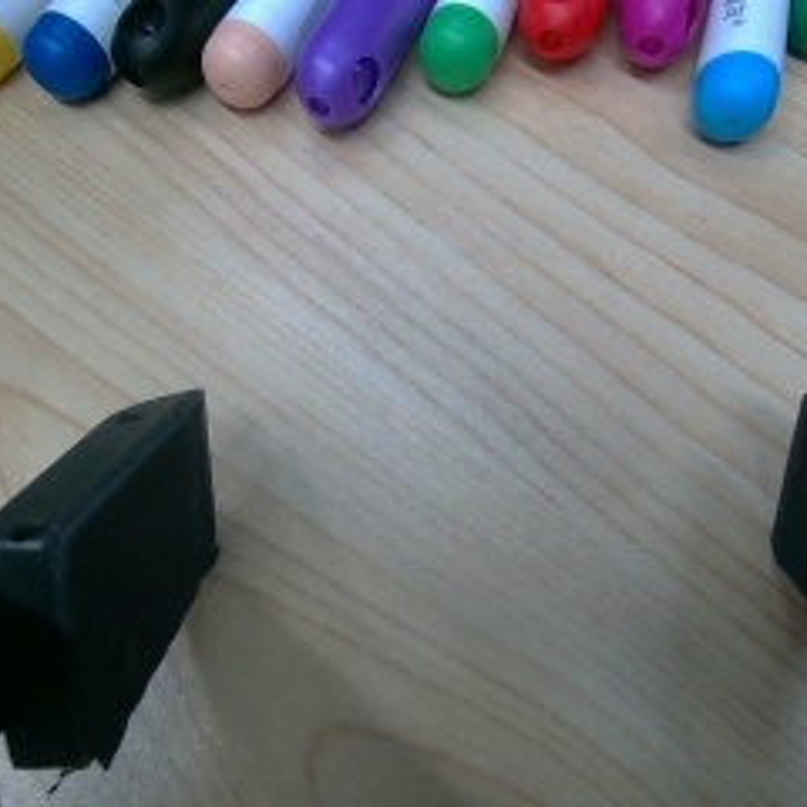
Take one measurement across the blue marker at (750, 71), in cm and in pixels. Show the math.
True size ≈ 1.4 cm
Edges: (700, 65), (780, 75)
Size in the image = √((780 − 700)² + (75 − 65)²) = 81 px
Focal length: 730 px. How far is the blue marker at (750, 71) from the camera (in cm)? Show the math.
Depth = focal length × true size / size in the image = 730 × 1.4 / 81 = 12.6 cm
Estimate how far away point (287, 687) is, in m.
0.094
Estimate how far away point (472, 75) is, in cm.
13.7
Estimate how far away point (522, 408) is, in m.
0.112
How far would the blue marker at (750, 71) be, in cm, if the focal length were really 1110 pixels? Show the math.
Depth = focal length × true size / size in the image = 1110 × 1.4 / 81 = 19.2 cm
